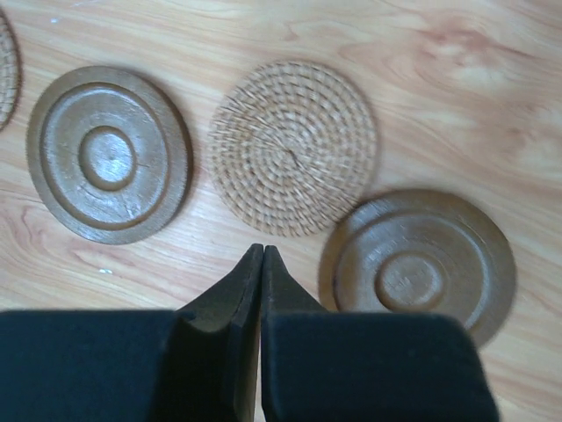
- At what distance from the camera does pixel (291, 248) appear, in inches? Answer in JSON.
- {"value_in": 8}
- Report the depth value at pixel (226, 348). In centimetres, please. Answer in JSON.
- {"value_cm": 5}
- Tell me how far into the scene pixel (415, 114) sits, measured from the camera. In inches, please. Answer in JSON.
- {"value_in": 7}
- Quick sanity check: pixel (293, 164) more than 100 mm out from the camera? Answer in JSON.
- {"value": true}
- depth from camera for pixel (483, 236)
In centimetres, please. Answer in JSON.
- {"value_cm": 18}
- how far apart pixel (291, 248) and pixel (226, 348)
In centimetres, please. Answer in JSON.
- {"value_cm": 17}
